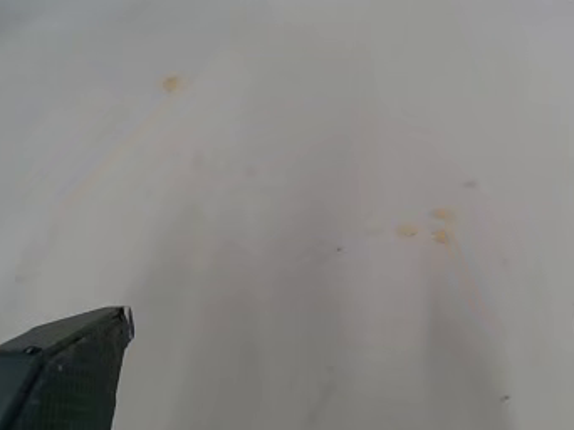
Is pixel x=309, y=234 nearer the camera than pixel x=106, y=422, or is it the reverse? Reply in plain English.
Pixel x=106, y=422 is the nearer one.
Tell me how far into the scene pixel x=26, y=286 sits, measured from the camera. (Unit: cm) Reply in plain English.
20 cm.
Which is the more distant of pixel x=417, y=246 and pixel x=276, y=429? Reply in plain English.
Pixel x=417, y=246 is the more distant one.
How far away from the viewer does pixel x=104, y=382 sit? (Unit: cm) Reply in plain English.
Approximately 9 cm.
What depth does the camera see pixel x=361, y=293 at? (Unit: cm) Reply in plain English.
Roughly 20 cm from the viewpoint.
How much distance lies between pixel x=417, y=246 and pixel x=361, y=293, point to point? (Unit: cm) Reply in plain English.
They're about 3 cm apart.
